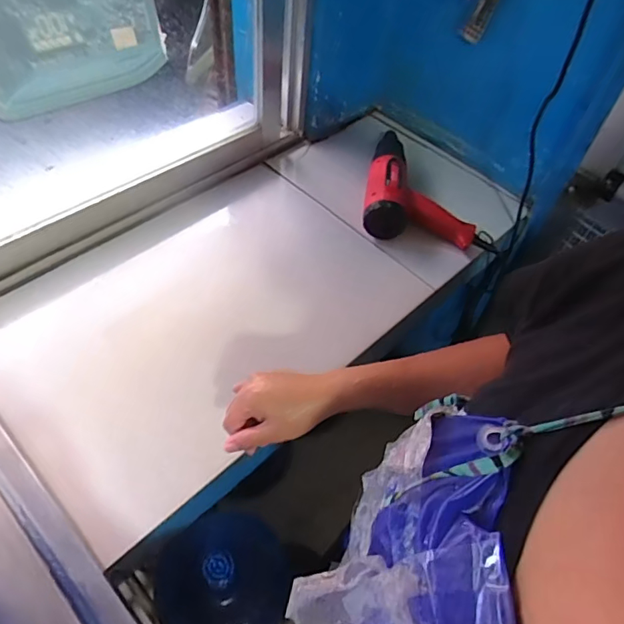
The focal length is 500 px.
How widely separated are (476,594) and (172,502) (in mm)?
415

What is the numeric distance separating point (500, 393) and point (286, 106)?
78.6 cm

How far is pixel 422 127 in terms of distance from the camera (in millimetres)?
1017

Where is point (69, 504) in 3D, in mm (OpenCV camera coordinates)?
(-269, 213, 550)

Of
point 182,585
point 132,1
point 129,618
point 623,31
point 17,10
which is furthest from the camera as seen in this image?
point 182,585

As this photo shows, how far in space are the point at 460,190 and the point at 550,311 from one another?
700 mm

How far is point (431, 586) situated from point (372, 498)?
0.578 ft

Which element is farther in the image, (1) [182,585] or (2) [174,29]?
(1) [182,585]

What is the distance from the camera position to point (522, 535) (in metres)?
0.247

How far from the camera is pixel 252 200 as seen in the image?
0.872m

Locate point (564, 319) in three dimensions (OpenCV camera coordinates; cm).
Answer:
(15.2, 0.4, 29.8)

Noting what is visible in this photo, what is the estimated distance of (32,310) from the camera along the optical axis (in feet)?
2.558

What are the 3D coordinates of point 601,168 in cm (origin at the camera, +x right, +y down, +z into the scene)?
(43.1, -21.3, 73.7)

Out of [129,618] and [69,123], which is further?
[69,123]

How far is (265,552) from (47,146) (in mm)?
792

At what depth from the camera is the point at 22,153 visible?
63.2cm

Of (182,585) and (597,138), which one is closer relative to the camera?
(597,138)

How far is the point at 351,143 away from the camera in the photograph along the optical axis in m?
0.985

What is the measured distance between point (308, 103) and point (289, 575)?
91.8cm

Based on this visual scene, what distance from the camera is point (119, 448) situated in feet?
2.017

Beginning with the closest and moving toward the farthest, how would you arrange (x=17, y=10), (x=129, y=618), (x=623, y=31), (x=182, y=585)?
(x=129, y=618) < (x=17, y=10) < (x=623, y=31) < (x=182, y=585)

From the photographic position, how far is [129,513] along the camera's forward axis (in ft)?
1.837

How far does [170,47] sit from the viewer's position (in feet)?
2.211
